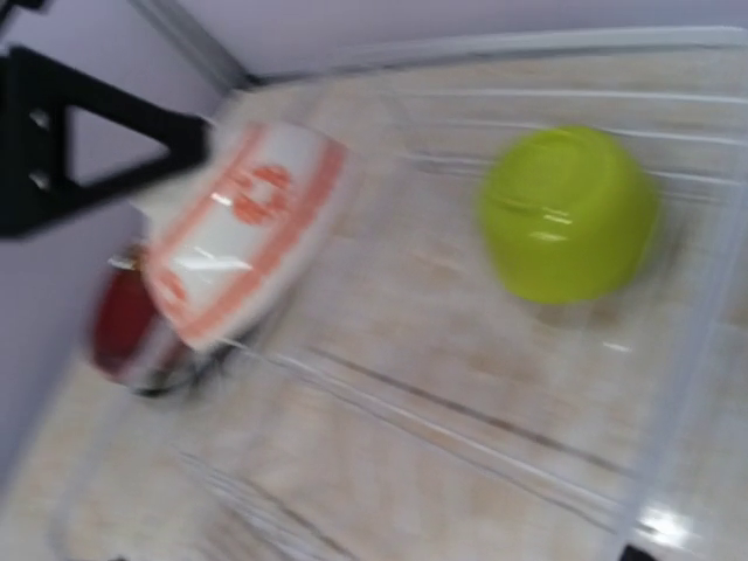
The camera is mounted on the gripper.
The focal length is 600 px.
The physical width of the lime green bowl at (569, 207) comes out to 101 millimeters.
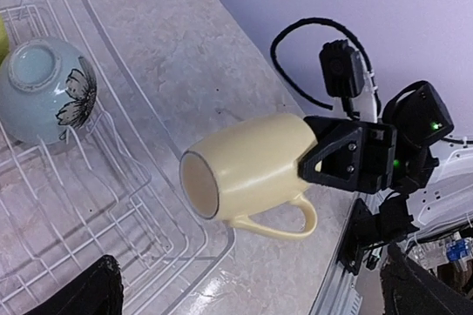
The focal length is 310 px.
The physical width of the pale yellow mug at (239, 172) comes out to 94 millimeters.
